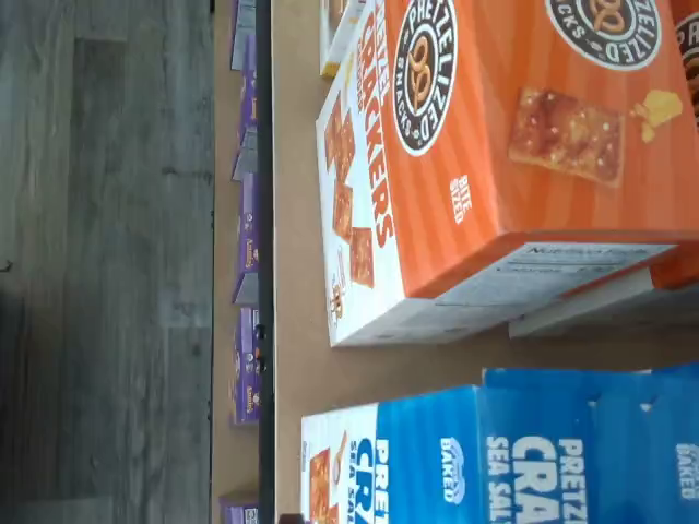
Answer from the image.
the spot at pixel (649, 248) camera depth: 20.0cm
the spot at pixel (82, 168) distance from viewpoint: 107.4cm
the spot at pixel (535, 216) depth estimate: 17.7cm
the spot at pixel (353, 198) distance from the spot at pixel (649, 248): 14.6cm
